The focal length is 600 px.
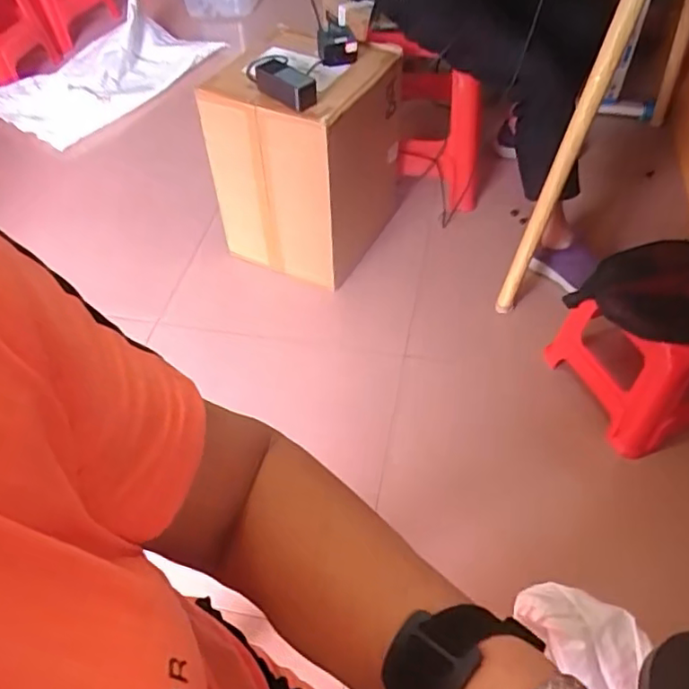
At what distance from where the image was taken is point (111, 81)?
230.7 centimetres

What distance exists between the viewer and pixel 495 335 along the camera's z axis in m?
1.400

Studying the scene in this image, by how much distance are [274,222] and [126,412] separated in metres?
1.220

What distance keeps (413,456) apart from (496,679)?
1.115 meters

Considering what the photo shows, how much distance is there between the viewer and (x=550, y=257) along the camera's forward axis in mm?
1499

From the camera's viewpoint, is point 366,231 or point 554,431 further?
point 366,231

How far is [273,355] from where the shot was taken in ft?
4.729

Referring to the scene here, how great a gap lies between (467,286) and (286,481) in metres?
1.278

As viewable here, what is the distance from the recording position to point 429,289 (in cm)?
155.2

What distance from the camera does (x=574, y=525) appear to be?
116.3 cm

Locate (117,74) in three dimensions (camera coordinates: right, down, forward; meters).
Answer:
(-0.881, -1.048, 2.331)

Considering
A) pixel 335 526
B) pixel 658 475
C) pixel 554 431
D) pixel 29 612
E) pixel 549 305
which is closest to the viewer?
pixel 29 612

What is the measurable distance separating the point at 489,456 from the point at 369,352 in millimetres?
383

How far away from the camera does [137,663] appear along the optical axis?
0.703 feet

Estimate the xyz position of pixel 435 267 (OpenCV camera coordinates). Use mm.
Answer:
(241, -203, 1595)

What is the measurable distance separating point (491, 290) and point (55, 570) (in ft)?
4.549

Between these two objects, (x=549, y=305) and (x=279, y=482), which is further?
(x=549, y=305)

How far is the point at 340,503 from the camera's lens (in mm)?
315

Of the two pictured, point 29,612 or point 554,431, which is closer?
point 29,612

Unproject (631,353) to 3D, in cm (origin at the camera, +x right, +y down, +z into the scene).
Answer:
(58.7, 1.7, 123.8)

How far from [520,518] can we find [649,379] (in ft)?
1.208

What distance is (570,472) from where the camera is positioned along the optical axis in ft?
3.970

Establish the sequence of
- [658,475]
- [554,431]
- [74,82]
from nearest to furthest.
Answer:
1. [658,475]
2. [554,431]
3. [74,82]
